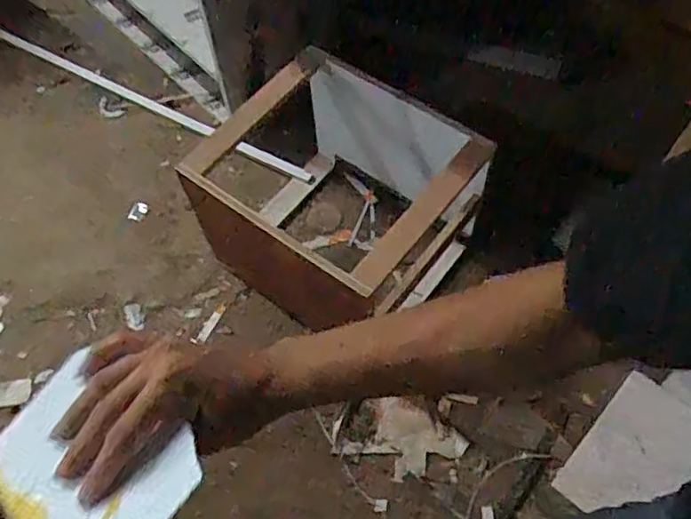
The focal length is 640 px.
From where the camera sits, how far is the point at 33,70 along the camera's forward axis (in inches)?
70.03

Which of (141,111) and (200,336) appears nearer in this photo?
(200,336)

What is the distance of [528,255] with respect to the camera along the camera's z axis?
1431 mm

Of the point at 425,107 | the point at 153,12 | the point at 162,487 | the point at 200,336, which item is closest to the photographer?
the point at 162,487

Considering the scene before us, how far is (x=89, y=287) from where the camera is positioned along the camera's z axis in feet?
4.86

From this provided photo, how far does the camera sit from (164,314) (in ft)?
4.76

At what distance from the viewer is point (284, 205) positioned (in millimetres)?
1522

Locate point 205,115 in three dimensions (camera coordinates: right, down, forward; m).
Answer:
(-0.381, -0.394, 1.733)

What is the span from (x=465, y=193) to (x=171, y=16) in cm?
89.9

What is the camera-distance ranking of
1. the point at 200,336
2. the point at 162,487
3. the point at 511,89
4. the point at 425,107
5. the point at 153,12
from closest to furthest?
the point at 162,487
the point at 511,89
the point at 425,107
the point at 200,336
the point at 153,12

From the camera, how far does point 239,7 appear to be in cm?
127.9

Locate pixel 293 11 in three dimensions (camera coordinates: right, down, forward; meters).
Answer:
(-0.098, -0.469, 1.205)

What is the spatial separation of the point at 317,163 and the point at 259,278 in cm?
39.7

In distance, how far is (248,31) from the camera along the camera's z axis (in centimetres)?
133.6

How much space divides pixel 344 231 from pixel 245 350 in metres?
0.37

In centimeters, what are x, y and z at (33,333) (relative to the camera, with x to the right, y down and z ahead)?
(-70.4, 16.7, 143.3)

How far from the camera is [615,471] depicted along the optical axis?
1.22 metres

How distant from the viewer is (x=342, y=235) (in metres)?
1.52

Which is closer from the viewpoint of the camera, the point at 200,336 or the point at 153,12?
the point at 200,336

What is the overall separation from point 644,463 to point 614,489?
75mm

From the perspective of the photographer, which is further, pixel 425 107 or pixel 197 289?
pixel 197 289

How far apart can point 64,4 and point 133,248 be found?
1.02 meters

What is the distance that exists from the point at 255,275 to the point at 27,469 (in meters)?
1.03
